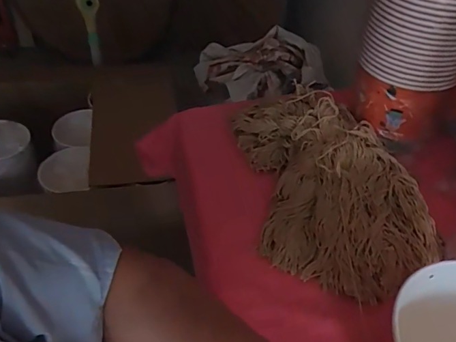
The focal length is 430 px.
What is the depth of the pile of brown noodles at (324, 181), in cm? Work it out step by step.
Edge pixels: (284, 95), (377, 303)
Real size ≈ 31.7 cm
Size in the image = √((377 - 284)² + (303 - 95)²) = 228 px
Depth = focal length × real size / size in the image = 430 × 31.7 / 228 = 59.8 cm
